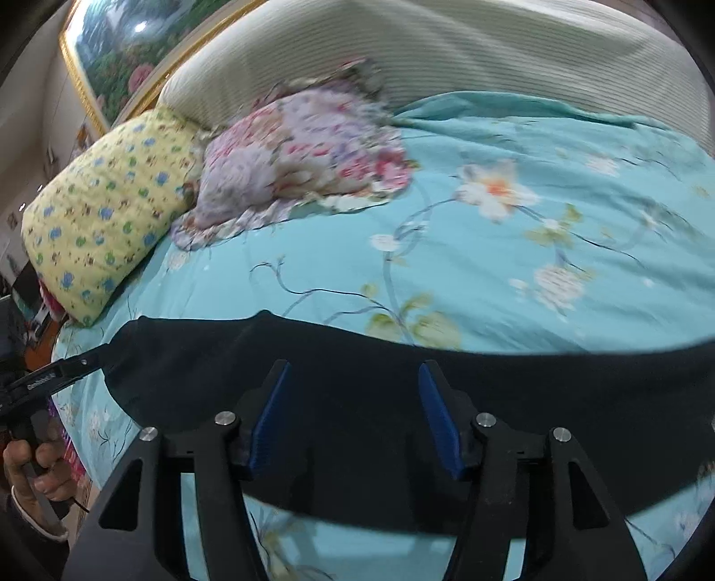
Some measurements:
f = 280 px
The camera sees the spot at x=281, y=132 at a depth of 0.387 metres.
Measured from the camera, the spot at x=355, y=289 is 0.269 metres away.
The estimated depth of the spot at x=359, y=433 from the camera is 0.175 metres.
The range from the camera to the spot at x=443, y=476 is 0.138 metres.
Of the two, the spot at x=426, y=218 and the spot at x=182, y=241, the one nearest the camera is the spot at x=426, y=218.
